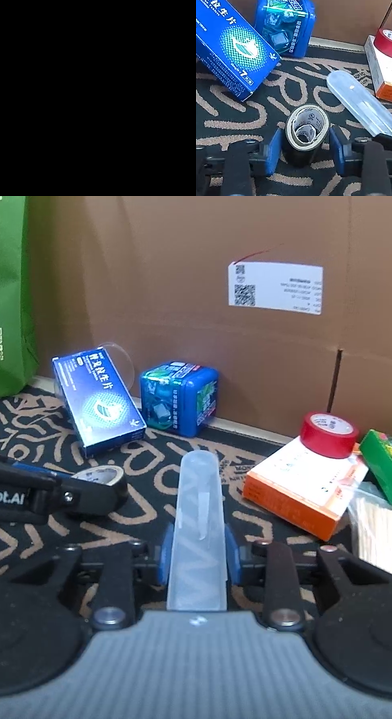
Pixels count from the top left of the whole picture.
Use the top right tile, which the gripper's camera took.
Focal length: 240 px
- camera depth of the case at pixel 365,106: 21.5 centimetres.
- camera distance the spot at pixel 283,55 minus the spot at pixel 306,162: 8.9 centimetres.
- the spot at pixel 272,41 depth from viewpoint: 23.6 centimetres.
